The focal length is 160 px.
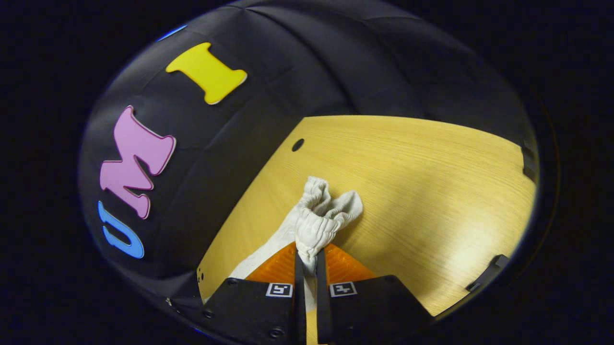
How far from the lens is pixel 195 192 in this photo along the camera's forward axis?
18.88 inches

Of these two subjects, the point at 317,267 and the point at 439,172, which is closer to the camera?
the point at 317,267

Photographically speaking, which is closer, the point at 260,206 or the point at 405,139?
the point at 405,139

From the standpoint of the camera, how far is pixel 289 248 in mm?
118

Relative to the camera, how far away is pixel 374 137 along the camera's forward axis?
27.2cm

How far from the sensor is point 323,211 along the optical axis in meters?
0.165

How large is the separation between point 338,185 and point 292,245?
16.5 centimetres

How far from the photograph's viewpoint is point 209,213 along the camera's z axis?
1.728 feet

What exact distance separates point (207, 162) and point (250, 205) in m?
0.248

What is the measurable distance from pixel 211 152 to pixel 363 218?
0.537 m

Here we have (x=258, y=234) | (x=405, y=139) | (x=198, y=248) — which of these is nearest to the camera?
(x=405, y=139)

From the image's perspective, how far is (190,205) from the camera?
0.476m

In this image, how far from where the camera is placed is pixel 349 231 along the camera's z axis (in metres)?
0.196

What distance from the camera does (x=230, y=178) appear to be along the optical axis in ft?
1.777

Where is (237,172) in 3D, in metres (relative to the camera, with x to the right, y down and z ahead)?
(-0.274, -0.018, 0.552)

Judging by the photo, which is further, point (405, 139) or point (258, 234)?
point (258, 234)

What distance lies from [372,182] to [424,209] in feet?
0.311

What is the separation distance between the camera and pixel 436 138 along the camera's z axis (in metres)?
0.171

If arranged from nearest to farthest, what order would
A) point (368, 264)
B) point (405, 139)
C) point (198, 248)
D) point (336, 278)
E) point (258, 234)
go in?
point (336, 278)
point (368, 264)
point (405, 139)
point (258, 234)
point (198, 248)

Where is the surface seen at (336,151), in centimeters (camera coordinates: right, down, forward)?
(6.3, -6.2, 33.0)

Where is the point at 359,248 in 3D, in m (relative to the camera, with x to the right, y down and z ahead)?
(0.065, 0.105, 0.169)

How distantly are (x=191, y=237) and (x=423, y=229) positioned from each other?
0.795m

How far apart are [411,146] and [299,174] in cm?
26.2
